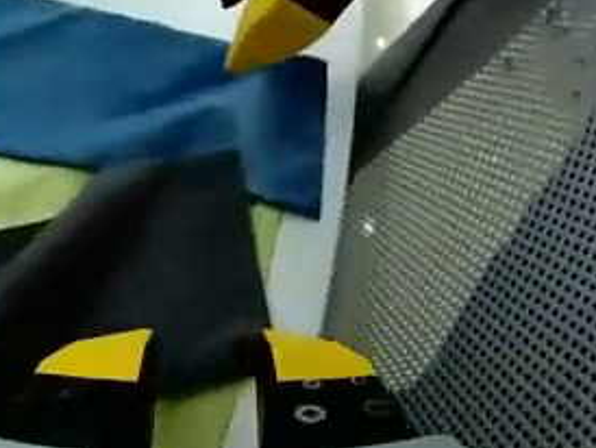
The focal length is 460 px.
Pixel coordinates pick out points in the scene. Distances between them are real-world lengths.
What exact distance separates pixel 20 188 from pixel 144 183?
0.053 metres

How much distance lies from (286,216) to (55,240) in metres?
0.091

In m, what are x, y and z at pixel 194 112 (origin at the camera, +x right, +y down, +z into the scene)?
(-0.046, -0.050, 0.198)

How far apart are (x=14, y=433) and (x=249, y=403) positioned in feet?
0.310

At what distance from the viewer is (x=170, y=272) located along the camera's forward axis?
0.162 metres

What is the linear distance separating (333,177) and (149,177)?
0.268ft

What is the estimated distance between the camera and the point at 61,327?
0.140m

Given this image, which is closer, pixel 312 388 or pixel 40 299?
pixel 312 388

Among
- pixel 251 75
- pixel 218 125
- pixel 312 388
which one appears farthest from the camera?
pixel 251 75

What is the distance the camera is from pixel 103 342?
0.334ft

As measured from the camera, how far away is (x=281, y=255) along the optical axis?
181mm

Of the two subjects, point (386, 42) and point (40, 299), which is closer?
point (40, 299)

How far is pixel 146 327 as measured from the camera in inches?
5.91

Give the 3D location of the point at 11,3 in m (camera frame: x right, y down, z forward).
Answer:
(-0.166, -0.127, 0.210)

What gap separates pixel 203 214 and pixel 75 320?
64 millimetres

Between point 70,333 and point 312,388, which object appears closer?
point 312,388

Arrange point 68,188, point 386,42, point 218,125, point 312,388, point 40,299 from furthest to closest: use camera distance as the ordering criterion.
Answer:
point 386,42 → point 218,125 → point 68,188 → point 40,299 → point 312,388

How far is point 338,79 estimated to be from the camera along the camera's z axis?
0.786ft

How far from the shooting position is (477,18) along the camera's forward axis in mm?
184

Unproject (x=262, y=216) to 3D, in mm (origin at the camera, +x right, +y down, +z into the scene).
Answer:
(-14, -3, 186)

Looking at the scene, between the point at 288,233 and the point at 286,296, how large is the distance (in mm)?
27

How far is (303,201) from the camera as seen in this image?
192 millimetres

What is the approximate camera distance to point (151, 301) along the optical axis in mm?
155
